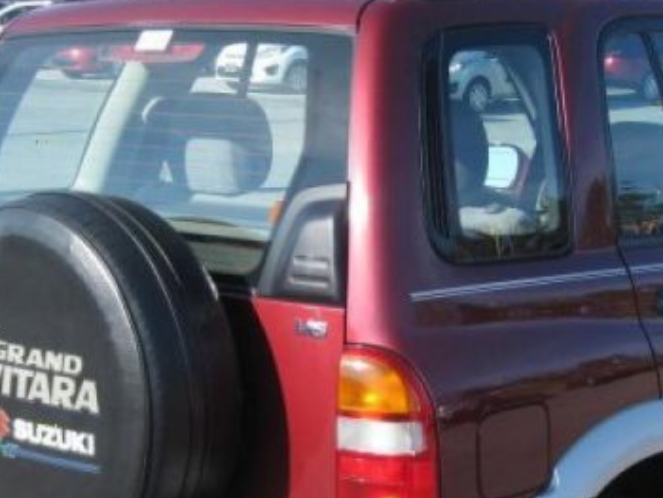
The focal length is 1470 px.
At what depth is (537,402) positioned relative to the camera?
3.09 m

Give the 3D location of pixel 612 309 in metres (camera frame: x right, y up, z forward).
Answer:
(0.65, -0.14, 3.33)

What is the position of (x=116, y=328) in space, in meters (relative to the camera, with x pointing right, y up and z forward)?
(-0.43, -0.16, 2.96)

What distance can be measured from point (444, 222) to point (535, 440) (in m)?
0.50

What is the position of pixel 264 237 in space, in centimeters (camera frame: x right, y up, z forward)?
(-15, 2, 326)

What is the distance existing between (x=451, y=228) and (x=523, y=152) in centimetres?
37

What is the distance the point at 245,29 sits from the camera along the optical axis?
11.2ft

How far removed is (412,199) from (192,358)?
22.1 inches

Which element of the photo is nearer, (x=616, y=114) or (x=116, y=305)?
(x=116, y=305)

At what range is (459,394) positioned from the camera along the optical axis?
295cm

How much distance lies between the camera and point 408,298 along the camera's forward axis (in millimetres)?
2973

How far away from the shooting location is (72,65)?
389cm

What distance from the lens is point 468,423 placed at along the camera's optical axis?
2.96 m

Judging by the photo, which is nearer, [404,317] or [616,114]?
[404,317]

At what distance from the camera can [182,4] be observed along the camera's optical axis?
3629 millimetres

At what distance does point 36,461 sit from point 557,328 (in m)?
1.16

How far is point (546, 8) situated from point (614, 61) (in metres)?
0.24

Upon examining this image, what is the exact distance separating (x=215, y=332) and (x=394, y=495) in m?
0.50

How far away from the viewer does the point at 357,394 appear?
2955 millimetres

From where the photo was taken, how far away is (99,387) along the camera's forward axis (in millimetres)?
2997
